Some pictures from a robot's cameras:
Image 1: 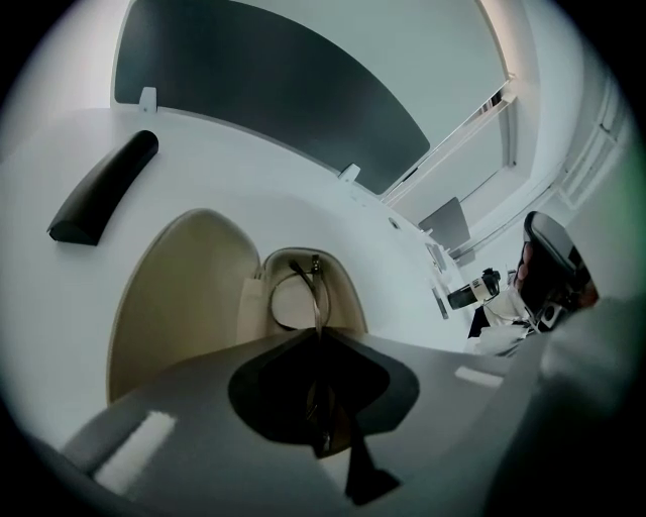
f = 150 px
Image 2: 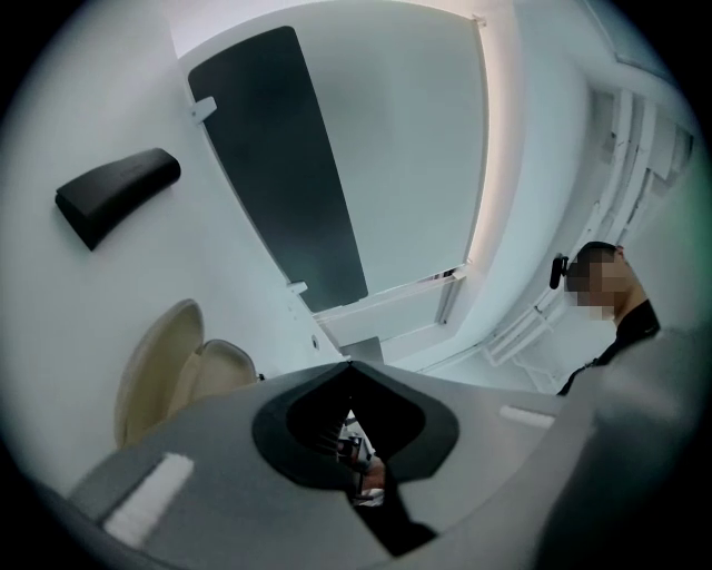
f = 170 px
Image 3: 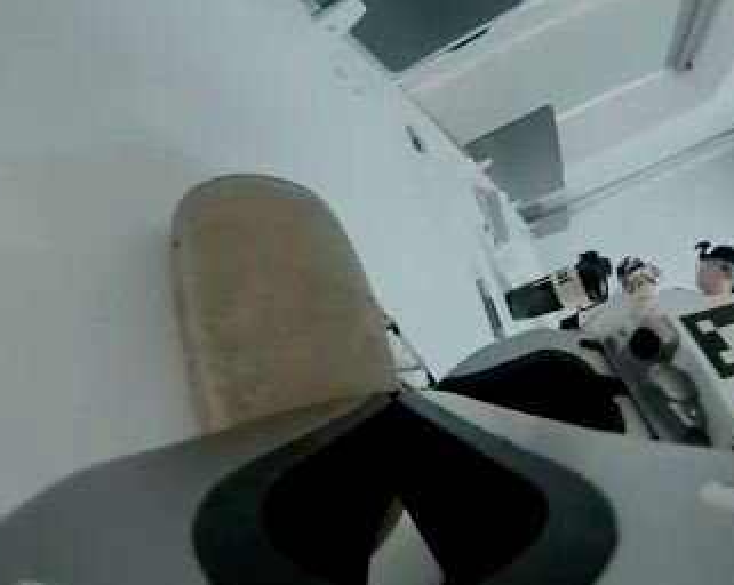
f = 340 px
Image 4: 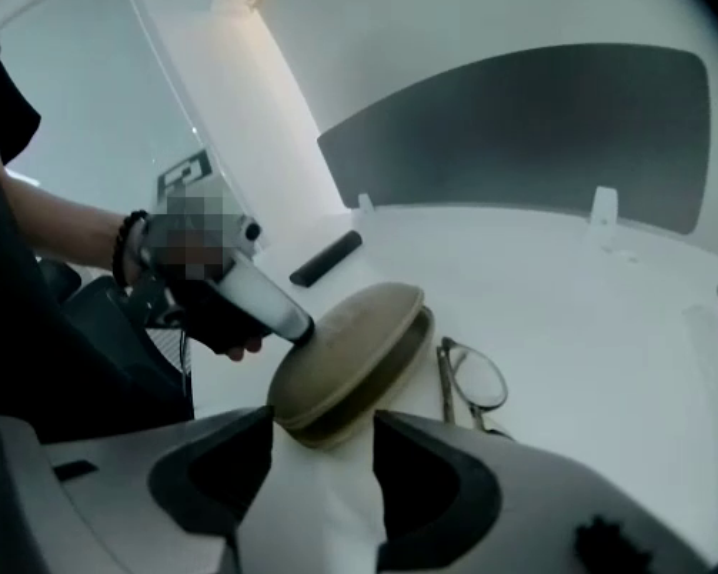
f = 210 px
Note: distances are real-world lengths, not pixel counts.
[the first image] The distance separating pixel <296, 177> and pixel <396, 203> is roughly 87.0 cm.
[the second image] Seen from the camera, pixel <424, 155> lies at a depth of 48.9 cm.
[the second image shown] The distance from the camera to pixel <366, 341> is 88.6 cm.
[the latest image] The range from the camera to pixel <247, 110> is 59.8 cm.
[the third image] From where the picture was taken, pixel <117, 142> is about 12.7 cm away.
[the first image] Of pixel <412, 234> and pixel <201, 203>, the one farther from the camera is pixel <412, 234>.
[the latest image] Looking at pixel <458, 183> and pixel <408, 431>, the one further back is pixel <458, 183>.
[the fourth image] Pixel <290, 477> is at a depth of 13.1 cm.
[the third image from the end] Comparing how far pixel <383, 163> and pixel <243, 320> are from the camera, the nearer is pixel <243, 320>.
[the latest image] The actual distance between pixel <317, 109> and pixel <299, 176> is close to 26.9 cm.
